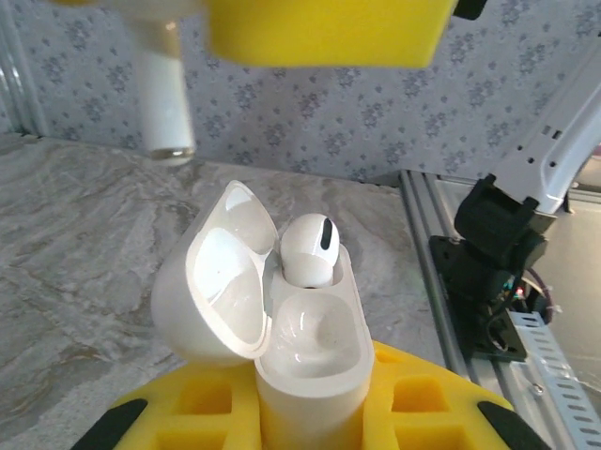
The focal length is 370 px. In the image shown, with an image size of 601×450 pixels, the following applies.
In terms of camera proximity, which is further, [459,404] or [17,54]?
[17,54]

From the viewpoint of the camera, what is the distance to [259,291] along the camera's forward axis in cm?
7.2

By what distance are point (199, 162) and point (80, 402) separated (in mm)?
423

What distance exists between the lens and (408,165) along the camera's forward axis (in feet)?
2.262

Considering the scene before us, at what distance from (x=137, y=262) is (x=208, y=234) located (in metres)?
0.409

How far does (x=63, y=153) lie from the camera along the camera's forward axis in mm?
608

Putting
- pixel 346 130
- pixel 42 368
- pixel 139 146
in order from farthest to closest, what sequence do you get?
pixel 139 146, pixel 346 130, pixel 42 368

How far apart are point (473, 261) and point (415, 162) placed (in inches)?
12.40

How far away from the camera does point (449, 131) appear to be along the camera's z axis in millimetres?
644

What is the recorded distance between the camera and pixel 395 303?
438 mm

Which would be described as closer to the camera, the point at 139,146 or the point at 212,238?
the point at 212,238

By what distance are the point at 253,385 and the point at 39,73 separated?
776 mm

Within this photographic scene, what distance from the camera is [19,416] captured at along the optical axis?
0.950ft

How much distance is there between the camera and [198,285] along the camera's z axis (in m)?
0.060

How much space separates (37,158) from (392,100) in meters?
0.588

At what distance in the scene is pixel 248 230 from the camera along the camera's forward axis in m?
0.081

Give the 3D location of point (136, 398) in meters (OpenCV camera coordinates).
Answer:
(-0.029, 0.031, 0.064)

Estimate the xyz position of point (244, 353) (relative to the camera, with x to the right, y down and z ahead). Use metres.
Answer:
(-0.009, 0.022, 0.061)

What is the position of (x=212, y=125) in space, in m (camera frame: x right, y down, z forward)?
(-0.156, -0.182, 0.668)

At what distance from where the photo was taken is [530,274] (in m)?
0.505

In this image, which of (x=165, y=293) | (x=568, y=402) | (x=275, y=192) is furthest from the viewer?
(x=275, y=192)

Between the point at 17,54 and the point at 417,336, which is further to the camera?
the point at 17,54

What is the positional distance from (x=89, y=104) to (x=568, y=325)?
81.5 centimetres
